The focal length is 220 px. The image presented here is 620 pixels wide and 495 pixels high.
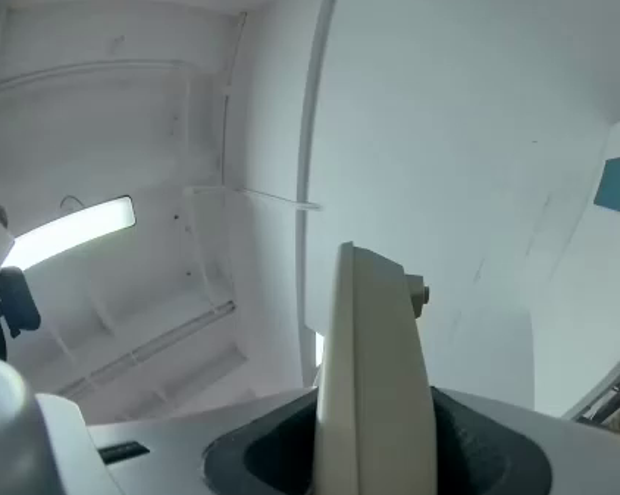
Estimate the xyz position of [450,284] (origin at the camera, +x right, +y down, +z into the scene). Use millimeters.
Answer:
(645, 161, 878)

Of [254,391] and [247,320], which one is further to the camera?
[254,391]

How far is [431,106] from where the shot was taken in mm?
765

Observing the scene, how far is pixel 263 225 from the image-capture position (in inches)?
72.71

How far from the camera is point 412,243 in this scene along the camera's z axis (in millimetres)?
988

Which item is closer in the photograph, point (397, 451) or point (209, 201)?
point (397, 451)

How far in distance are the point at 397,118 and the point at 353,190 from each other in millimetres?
425

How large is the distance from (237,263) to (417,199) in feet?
6.77

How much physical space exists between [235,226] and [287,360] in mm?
1554

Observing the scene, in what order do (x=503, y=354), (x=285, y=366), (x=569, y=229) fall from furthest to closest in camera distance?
(x=285, y=366)
(x=503, y=354)
(x=569, y=229)

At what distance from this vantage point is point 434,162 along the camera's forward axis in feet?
2.68

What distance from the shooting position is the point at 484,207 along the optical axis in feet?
2.29

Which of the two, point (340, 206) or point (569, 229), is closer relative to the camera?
point (569, 229)

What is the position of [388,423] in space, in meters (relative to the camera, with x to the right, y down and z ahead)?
(0.027, 0.069, 0.066)

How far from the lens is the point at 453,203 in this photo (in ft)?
2.61

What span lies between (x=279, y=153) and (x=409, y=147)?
2.831 ft

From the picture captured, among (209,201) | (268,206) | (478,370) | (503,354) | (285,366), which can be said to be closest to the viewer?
(503,354)

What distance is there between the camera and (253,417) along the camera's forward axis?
0.223 feet

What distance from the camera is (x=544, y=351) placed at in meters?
0.38

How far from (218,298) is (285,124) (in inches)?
88.32

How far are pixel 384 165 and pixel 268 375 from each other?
3.38 m

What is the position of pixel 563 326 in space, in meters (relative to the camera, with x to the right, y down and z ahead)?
(0.703, 0.206, 0.334)

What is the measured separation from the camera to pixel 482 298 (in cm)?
76.7
